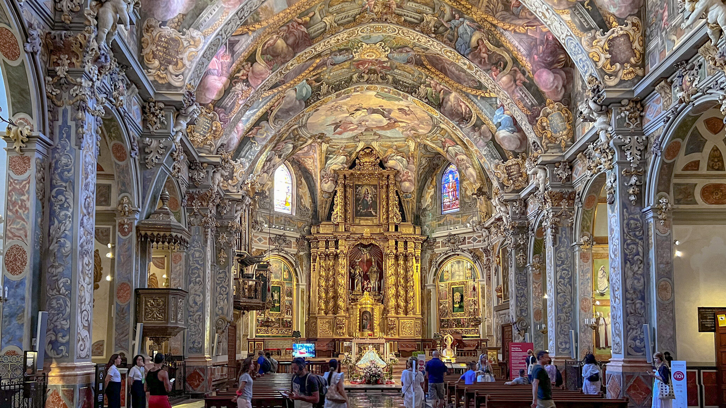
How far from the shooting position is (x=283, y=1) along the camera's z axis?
20.7 metres

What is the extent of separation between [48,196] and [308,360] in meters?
18.5

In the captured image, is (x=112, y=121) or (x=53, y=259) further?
(x=112, y=121)

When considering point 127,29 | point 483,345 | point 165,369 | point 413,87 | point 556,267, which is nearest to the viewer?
point 165,369

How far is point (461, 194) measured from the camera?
3666 cm

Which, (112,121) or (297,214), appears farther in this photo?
(297,214)

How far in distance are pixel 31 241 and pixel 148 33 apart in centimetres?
712

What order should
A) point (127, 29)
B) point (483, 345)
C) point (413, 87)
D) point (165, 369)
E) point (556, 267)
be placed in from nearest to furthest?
point (165, 369), point (127, 29), point (556, 267), point (413, 87), point (483, 345)

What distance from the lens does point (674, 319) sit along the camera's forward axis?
15141mm

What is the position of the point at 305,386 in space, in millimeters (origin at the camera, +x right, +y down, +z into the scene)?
(-774, 2450, 10383)

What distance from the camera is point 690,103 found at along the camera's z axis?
544 inches

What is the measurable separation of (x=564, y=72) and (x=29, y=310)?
51.6 feet

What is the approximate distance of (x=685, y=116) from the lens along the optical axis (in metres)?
14.3

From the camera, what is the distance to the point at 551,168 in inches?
853

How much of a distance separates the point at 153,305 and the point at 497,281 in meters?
18.9

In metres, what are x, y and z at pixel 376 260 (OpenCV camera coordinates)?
(0.65, 2.76, 38.00)

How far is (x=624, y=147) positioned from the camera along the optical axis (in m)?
16.0

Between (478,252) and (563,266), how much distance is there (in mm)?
13964

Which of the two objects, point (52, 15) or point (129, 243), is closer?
point (52, 15)

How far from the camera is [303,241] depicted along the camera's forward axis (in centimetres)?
3753

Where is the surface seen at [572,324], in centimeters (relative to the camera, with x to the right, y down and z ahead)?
(572, 329, 2111)

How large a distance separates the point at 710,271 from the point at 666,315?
1.66m

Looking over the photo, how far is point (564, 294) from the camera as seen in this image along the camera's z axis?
835 inches
